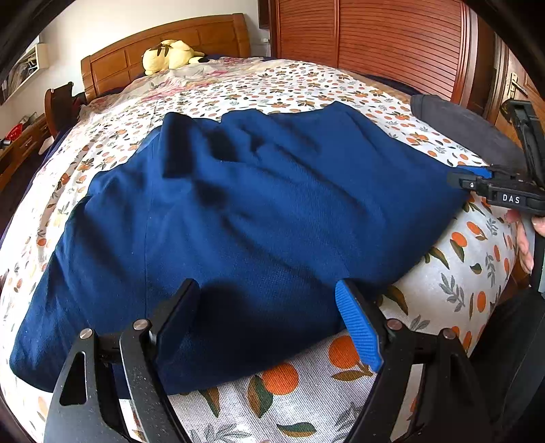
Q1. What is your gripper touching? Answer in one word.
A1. Fabric

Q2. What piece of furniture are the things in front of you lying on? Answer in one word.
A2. Bed

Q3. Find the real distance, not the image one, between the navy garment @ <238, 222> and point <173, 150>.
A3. 144 millimetres.

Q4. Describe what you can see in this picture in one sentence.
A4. A navy blue piece of fabric, possibly a garment, is spread across a bed with a white sheet patterned with orange fruit and leaves, with black gripper jaws in the foreground, another gripper held by a hand on the right, and a yellow plush toy near the wooden headboard.

